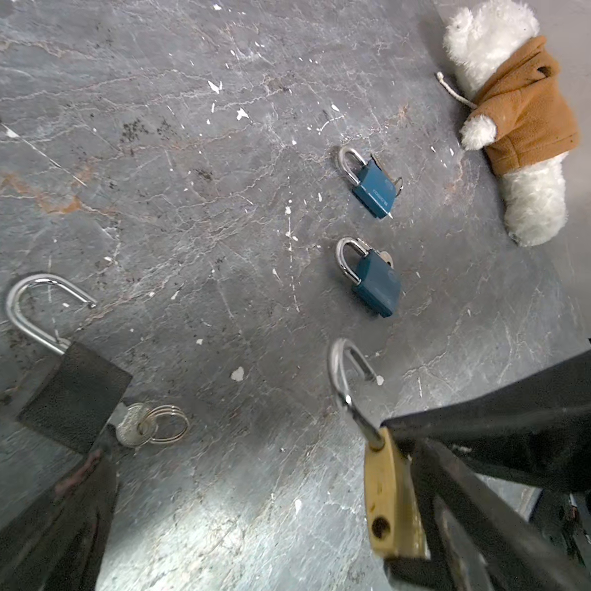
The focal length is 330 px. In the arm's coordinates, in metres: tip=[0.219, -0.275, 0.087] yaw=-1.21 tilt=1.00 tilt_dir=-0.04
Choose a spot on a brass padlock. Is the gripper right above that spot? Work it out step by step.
Brass padlock: pixel (393, 501)
Going straight down, the gripper lands at: (181, 459)
Offset right in the picture ~ 0.040 m
Offset up in the picture ~ -0.009 m
Picture right, in the arm's axes = (cos(yaw), sin(yaw)) = (cos(-1.21), sin(-1.21)) = (0.353, -0.936)
Picture up, in the arm's axes = (-sin(yaw), cos(yaw)) = (0.936, 0.353)
Move = offset right * picture right + offset up * picture up = 0.040 * (0.353, -0.936) + (-0.009) * (0.936, 0.353) = (0.006, -0.041) m
Goal = tip + move = (0.219, -0.275) + (0.006, -0.041) = (0.225, -0.316) m
Length of the move = sqrt(0.006**2 + (-0.041)**2) = 0.041 m
Lined up (within 0.02 m)? 0.041 >= 0.02, so no
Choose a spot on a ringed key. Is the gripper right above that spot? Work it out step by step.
Ringed key: pixel (132, 429)
Going straight down, the gripper lands at: (181, 459)
Offset right in the picture ~ -0.025 m
Offset up in the picture ~ 0.011 m
Picture right, in the arm's axes = (cos(yaw), sin(yaw)) = (cos(-1.21), sin(-1.21)) = (0.353, -0.936)
Picture up, in the arm's axes = (-sin(yaw), cos(yaw)) = (0.936, 0.353)
Move = offset right * picture right + offset up * picture up = -0.025 * (0.353, -0.936) + 0.011 * (0.936, 0.353) = (0.001, 0.027) m
Goal = tip + move = (0.219, -0.275) + (0.001, 0.027) = (0.220, -0.248) m
Length of the move = sqrt(0.001**2 + 0.027**2) = 0.027 m
Lined up (within 0.02 m)? 0.027 >= 0.02, so no
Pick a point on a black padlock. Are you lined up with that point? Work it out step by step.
Black padlock: pixel (76, 394)
Going straight down, the gripper lands at: (181, 459)
Offset right in the picture ~ -0.048 m
Offset up in the picture ~ 0.022 m
Picture right, in the arm's axes = (cos(yaw), sin(yaw)) = (cos(-1.21), sin(-1.21)) = (0.353, -0.936)
Picture up, in the arm's axes = (-sin(yaw), cos(yaw)) = (0.936, 0.353)
Move = offset right * picture right + offset up * picture up = -0.048 * (0.353, -0.936) + 0.022 * (0.936, 0.353) = (0.004, 0.053) m
Goal = tip + move = (0.219, -0.275) + (0.004, 0.053) = (0.223, -0.222) m
Length of the move = sqrt(0.004**2 + 0.053**2) = 0.053 m
Lined up (within 0.02 m)? 0.053 >= 0.02, so no
